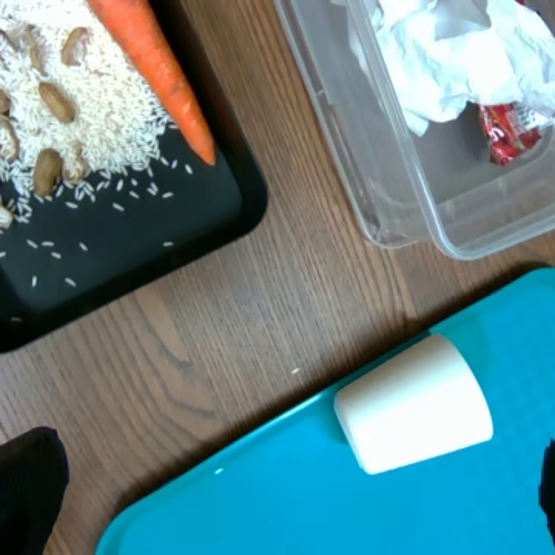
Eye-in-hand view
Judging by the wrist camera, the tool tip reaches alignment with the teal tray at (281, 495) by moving down.
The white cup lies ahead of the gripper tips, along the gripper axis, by 18.0 centimeters.
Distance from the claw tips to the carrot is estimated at 26.7 centimeters.
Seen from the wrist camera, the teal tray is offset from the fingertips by 1.7 centimeters to the left.
